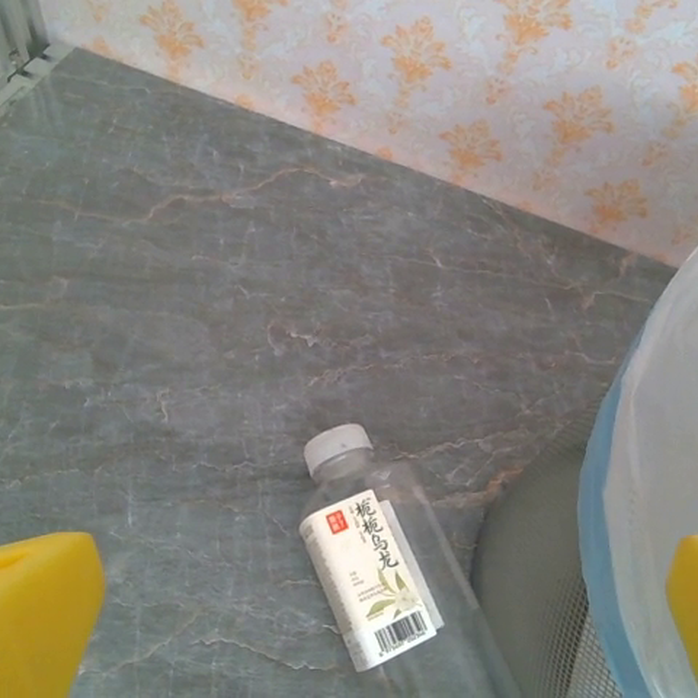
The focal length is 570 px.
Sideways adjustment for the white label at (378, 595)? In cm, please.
left by 0.2 cm
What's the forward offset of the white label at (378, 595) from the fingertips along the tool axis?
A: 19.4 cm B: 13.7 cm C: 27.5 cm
B
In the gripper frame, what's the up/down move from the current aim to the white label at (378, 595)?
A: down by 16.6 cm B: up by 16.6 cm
A
